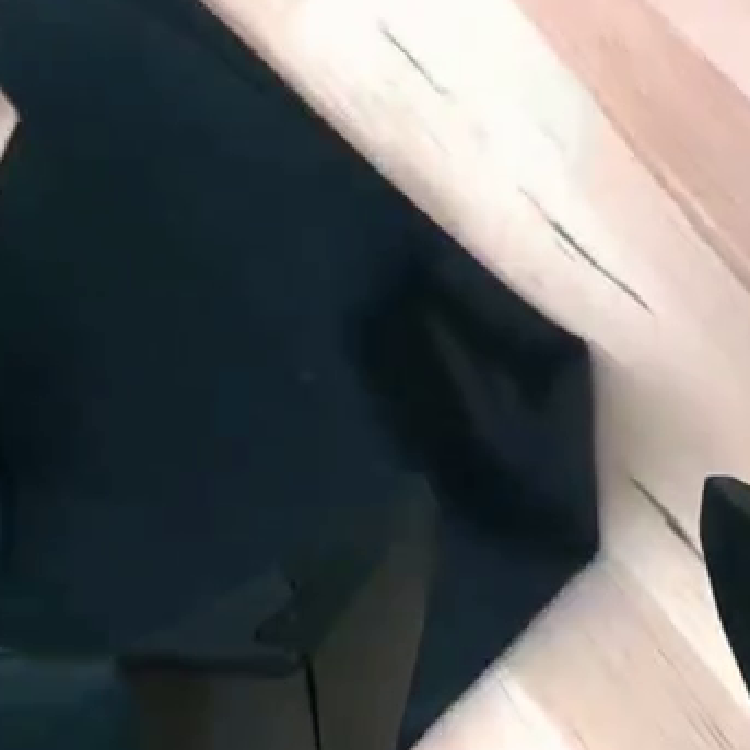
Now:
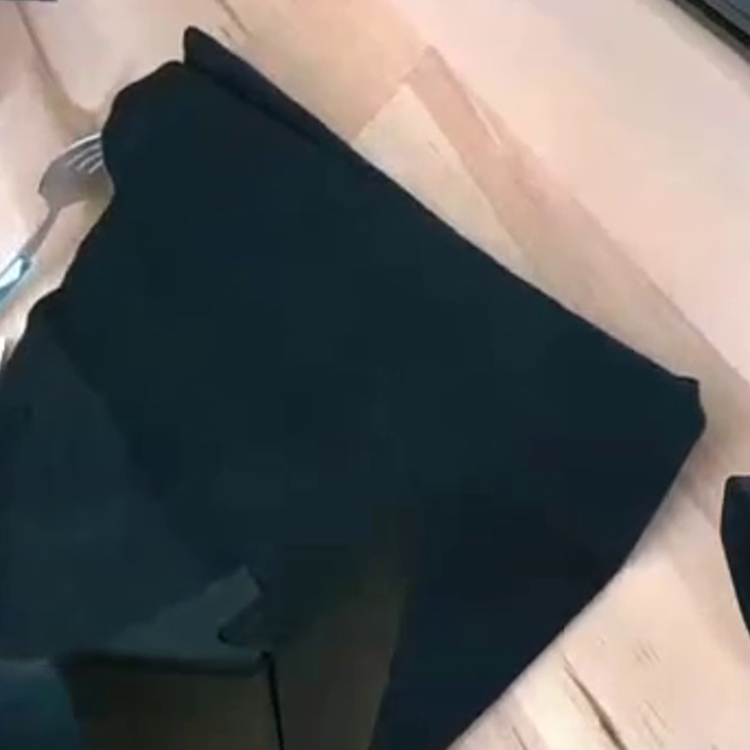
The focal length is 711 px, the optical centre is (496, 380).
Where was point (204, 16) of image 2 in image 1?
out of view
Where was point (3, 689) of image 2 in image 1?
on the gripper
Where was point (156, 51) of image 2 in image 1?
out of view
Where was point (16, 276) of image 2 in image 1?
out of view
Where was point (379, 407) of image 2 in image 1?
[404, 248]
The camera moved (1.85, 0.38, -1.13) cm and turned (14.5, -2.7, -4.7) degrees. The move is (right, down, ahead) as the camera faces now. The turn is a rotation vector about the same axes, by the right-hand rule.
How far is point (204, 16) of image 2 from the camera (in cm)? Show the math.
Match in image 1: out of view, so can't triangulate
Estimated depth ≈ 27.4 cm
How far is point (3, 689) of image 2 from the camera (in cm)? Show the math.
Match in image 1: it moves with the camera, so can't triangulate
Estimated depth ≈ 3.4 cm
